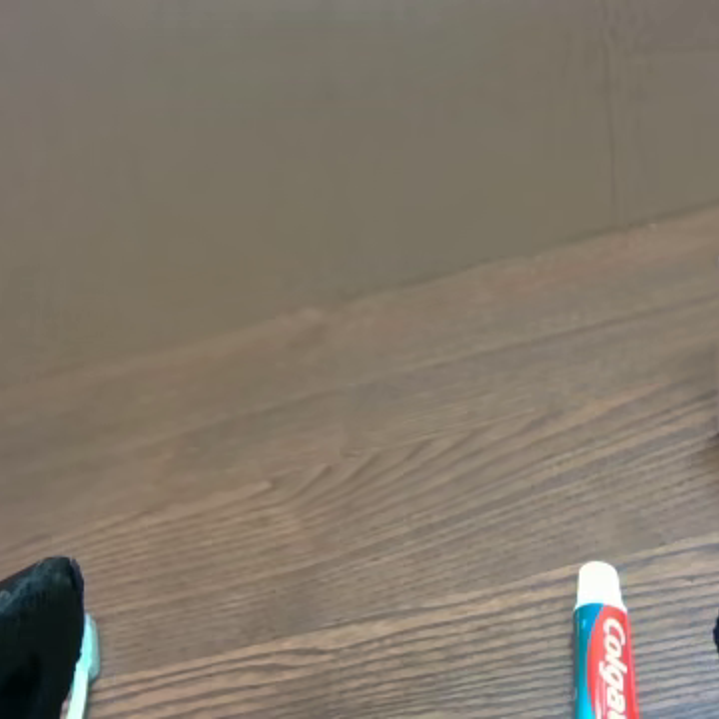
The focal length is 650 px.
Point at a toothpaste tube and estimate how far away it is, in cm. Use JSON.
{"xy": [600, 620], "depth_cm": 24.6}
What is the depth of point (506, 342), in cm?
48.3
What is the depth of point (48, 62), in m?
0.493
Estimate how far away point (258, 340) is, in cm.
59.1
